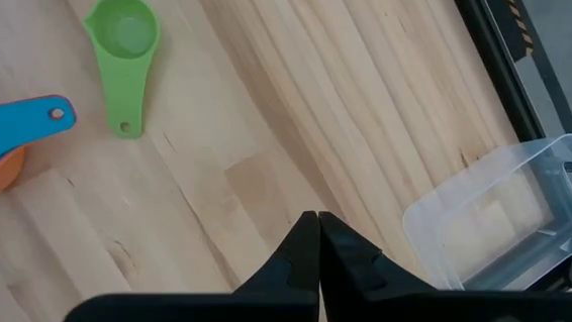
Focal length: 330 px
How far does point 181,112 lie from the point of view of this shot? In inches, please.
13.4 in.
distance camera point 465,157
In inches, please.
15.8 in.
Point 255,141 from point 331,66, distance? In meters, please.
0.121 m.
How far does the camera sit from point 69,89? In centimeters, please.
32.2 cm.
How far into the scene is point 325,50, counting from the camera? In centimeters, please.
37.0 cm.
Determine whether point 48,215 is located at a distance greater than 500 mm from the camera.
No.
